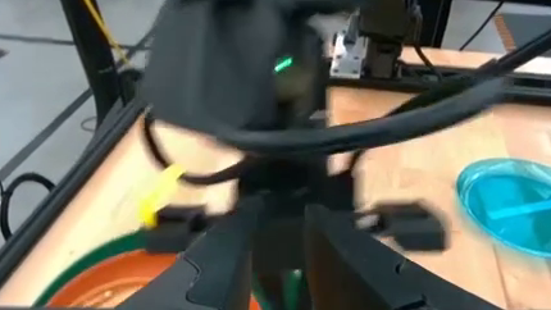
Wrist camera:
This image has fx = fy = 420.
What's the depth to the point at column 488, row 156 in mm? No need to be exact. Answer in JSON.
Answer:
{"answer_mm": 584}
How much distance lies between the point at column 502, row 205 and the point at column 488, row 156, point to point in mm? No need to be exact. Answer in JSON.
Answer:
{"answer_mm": 97}
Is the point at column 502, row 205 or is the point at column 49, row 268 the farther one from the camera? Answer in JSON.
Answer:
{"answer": "point at column 502, row 205"}
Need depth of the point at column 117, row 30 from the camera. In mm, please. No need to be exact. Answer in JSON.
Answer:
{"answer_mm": 3295}
